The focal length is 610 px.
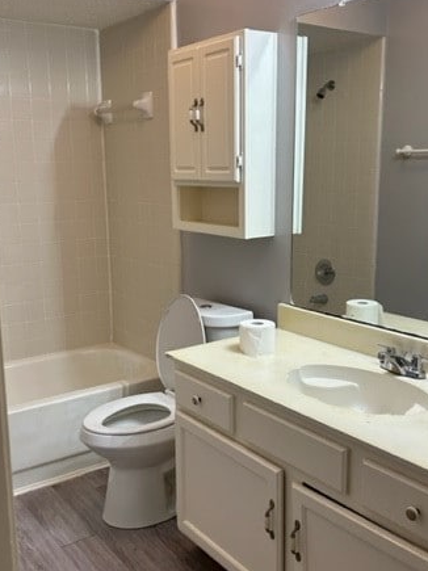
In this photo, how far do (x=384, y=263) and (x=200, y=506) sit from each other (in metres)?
1.04

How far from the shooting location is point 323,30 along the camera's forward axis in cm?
216

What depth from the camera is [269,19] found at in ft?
7.77

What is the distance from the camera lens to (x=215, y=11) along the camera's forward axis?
2624 mm

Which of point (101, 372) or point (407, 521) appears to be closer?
point (407, 521)

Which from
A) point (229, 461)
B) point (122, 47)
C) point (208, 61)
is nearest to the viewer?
point (229, 461)

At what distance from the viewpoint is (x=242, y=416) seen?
1.88m

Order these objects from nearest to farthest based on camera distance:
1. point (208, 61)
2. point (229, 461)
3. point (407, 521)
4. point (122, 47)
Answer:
point (407, 521) < point (229, 461) < point (208, 61) < point (122, 47)

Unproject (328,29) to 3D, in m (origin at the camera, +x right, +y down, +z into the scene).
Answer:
(0.40, -0.89, 2.14)

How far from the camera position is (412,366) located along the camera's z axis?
1.88m

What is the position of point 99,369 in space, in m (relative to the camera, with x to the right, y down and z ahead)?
(-0.69, 0.50, 3.66)

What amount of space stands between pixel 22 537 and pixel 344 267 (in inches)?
65.2

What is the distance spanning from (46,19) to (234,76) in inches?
57.5

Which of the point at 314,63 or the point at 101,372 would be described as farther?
the point at 101,372

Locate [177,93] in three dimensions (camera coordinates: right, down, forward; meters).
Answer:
(-0.15, -0.80, 2.56)

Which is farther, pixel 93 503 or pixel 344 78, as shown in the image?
pixel 93 503

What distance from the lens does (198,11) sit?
271 centimetres

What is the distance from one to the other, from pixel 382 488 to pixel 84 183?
263 cm

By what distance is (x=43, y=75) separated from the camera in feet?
11.0

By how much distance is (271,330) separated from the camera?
2.12 metres

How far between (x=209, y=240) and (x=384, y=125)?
1.07m

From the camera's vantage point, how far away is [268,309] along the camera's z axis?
2.58 metres

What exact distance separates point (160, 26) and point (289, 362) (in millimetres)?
1822
